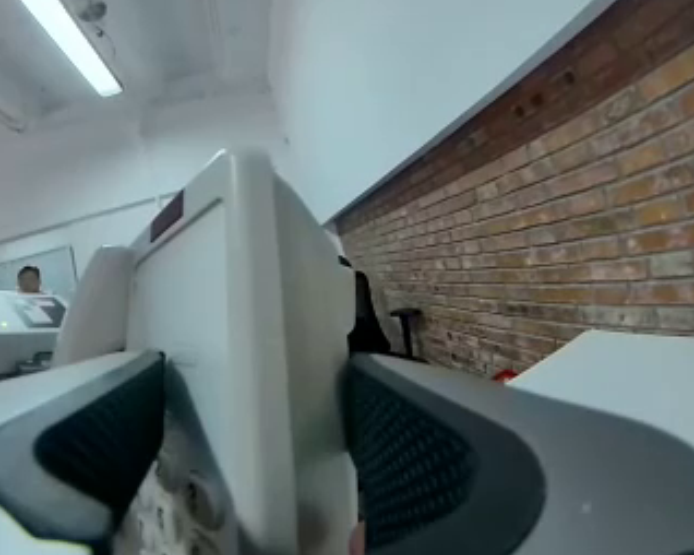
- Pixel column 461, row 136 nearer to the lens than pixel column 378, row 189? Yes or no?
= Yes
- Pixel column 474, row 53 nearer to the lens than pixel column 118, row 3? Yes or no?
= Yes
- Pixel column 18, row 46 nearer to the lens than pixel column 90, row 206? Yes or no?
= Yes
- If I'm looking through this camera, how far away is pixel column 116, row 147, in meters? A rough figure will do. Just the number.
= 2.6
